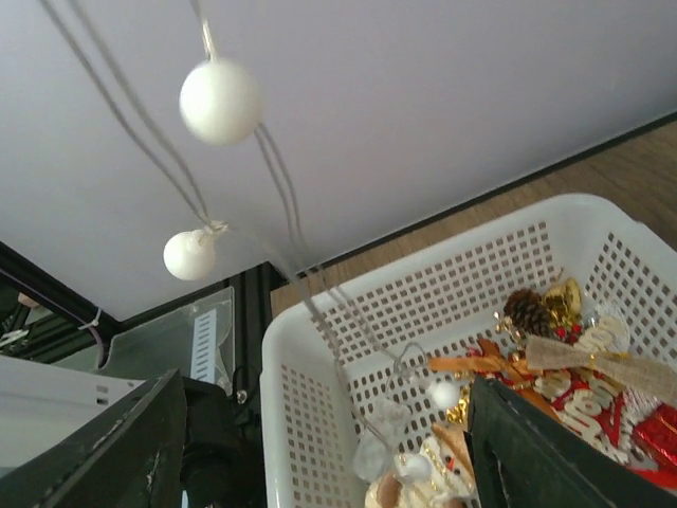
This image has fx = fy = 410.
Suppose the gripper doesn't move. Would the ornament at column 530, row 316 need to move left to come in line with it? -> yes
If the robot picked up the ornament, would it need to carry it left or right to reach the red gift box at column 654, row 434? -> right
Using the red gift box at column 654, row 434 as the anchor, say whether the white basket at column 436, row 296 is right or left of it in the image. -> left
Ignoring horizontal offset, is the ornament down or up from the red gift box at column 654, row 434 in the frame? -> up
